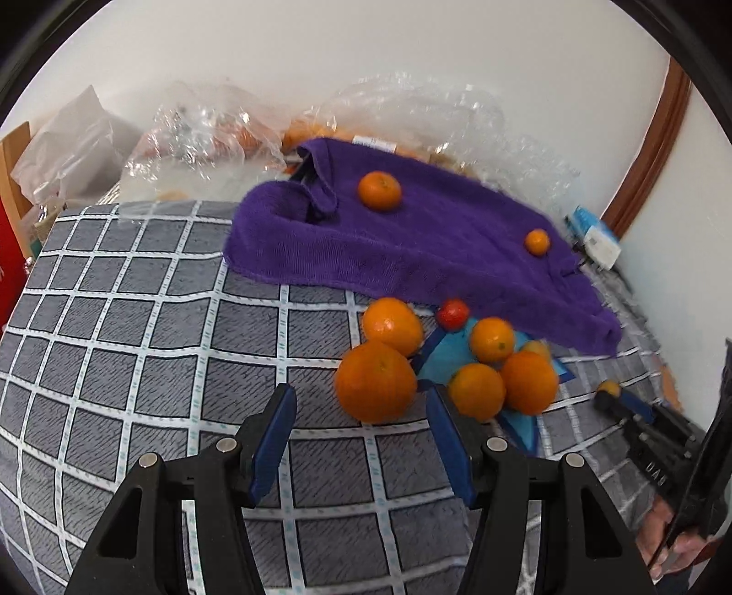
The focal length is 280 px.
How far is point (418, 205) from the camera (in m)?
0.280
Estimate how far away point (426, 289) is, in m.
0.178
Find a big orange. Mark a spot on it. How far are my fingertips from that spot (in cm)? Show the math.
Where the fingertips would meet: at (361, 390), depth ~ 13.1 cm
Big orange: at (375, 382), depth ~ 12.1 cm
Forward = object depth - fingertip depth = 12.1 - 13.1 = -1.0 cm
Right of the fingertips ~ 0.6 cm
Down from the fingertips ~ -0.6 cm
Distance = sqrt(forward**2 + right**2 + down**2) = sqrt((-1.0)**2 + 0.6**2 + (-0.6)**2) = 1.3 cm
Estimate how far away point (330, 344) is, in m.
0.155
